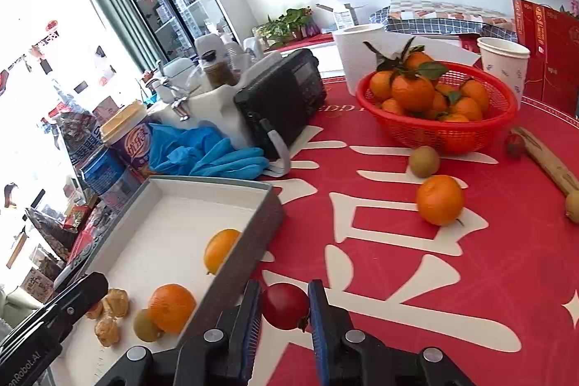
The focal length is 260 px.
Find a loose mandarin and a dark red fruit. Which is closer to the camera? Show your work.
Loose mandarin: pixel (440, 200), depth: about 14.4 cm
Dark red fruit: pixel (285, 306), depth: about 10.7 cm
Compare the depths: 10.7 < 14.4
Closer to the camera: dark red fruit
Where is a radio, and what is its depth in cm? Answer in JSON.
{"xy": [283, 96], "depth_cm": 26.1}
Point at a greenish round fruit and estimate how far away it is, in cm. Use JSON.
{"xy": [424, 161], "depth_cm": 18.0}
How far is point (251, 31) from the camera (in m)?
1.60
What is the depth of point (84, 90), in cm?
232.6
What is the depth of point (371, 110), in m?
0.20
